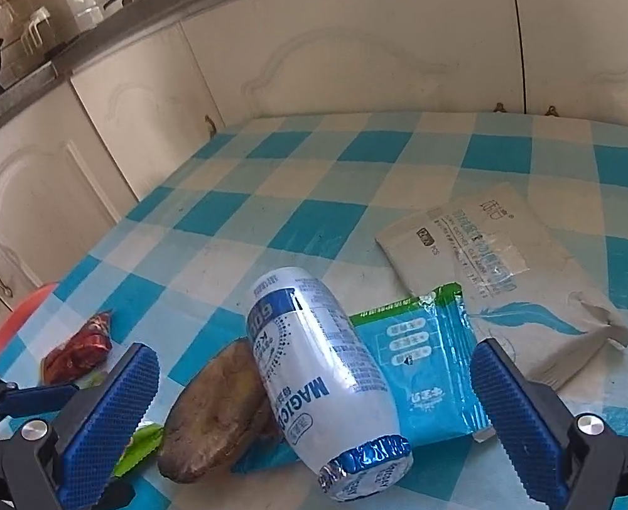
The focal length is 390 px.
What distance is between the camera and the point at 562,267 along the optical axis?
0.561ft

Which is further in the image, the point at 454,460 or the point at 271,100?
the point at 271,100

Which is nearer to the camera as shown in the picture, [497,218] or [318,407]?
[318,407]

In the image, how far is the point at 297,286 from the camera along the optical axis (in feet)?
0.519

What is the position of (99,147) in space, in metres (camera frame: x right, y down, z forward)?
(-0.495, -0.243, 0.768)

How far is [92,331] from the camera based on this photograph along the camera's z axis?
0.777 ft

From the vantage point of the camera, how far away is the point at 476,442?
0.459 ft

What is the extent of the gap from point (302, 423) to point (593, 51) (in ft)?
1.167

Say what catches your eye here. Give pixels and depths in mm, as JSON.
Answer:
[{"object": "white bottle", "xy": [331, 381], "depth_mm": 122}, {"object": "blue sachet", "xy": [426, 362], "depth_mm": 152}, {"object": "brown peel", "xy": [215, 419], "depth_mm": 155}]

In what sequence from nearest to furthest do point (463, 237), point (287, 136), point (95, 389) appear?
point (95, 389)
point (463, 237)
point (287, 136)

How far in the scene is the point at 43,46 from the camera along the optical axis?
800mm

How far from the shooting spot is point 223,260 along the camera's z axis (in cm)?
27.9

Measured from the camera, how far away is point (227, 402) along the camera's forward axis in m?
0.161

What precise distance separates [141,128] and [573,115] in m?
0.688

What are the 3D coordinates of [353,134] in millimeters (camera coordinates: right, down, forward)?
(40, -120, 370)

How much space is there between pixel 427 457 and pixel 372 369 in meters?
0.055

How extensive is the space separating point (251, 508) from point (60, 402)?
0.483ft

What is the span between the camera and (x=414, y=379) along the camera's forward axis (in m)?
0.150
